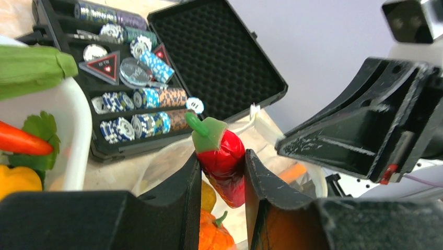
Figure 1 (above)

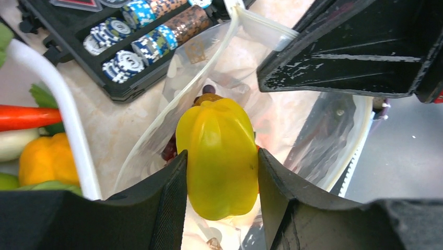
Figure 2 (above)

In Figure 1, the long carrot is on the left.
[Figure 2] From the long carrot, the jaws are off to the right as seen in the photo.
